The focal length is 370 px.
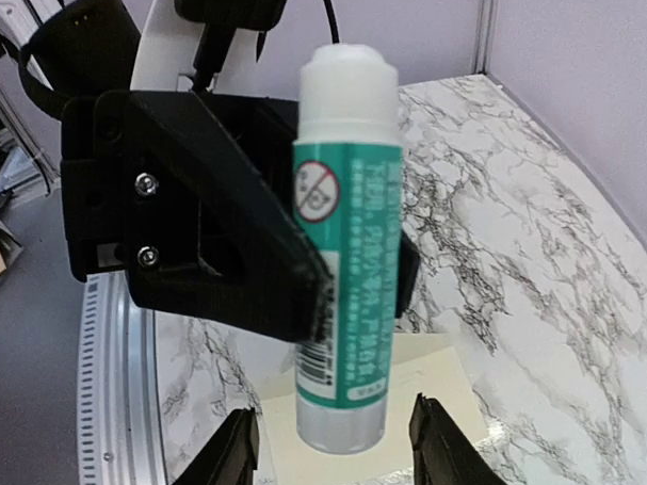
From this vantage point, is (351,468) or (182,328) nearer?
(351,468)

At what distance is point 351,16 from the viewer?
2.017 ft

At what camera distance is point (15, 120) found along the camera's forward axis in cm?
53.4

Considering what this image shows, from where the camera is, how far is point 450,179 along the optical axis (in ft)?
1.74

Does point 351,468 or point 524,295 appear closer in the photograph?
point 351,468

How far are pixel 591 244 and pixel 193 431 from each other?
1.873ft

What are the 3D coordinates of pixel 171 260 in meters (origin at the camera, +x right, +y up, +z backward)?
(-0.045, -0.005, -0.102)

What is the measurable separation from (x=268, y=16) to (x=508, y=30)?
756 mm

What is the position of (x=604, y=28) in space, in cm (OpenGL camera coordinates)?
(43.7, 33.0, -38.4)

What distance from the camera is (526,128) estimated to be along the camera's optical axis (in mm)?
592

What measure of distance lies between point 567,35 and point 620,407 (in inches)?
22.86

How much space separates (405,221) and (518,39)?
49.1cm

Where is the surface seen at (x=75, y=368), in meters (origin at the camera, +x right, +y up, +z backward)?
(-0.340, -0.173, -0.405)

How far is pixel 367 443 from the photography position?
0.07 m

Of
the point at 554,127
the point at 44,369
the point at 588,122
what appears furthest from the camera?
the point at 554,127

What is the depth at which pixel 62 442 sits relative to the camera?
0.34 metres

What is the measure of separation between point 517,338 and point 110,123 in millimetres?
428

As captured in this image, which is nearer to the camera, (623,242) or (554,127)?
(623,242)

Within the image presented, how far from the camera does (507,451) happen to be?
0.30 metres

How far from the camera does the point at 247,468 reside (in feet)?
0.26

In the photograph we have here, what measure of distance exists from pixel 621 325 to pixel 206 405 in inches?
20.43

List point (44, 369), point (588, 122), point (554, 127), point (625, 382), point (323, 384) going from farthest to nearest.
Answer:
point (554, 127), point (588, 122), point (44, 369), point (625, 382), point (323, 384)

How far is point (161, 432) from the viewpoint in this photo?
0.35 metres
